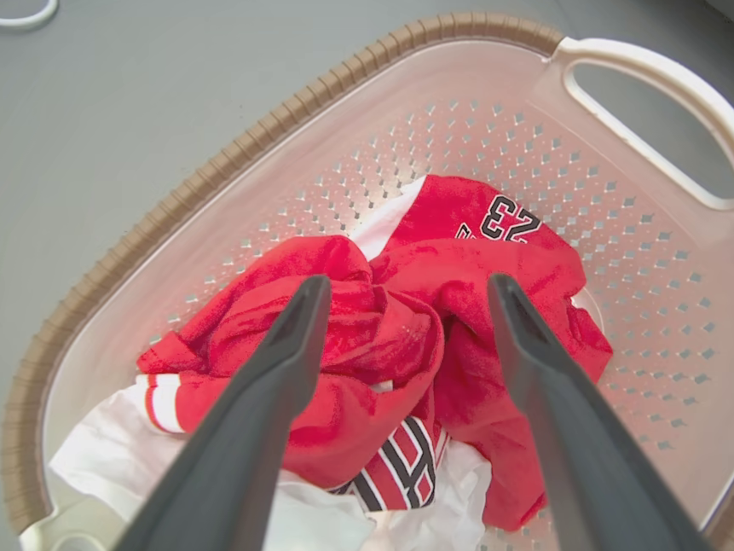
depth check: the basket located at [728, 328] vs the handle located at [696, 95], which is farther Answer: the basket
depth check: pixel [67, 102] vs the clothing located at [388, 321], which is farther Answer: pixel [67, 102]
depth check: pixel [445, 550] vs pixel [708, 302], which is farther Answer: pixel [445, 550]
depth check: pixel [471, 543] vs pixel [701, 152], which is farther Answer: pixel [701, 152]
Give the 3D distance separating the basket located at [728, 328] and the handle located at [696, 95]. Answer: ~10.6 cm
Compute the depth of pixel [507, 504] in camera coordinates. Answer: ~21.7 cm
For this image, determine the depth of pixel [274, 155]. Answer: ~19.5 cm
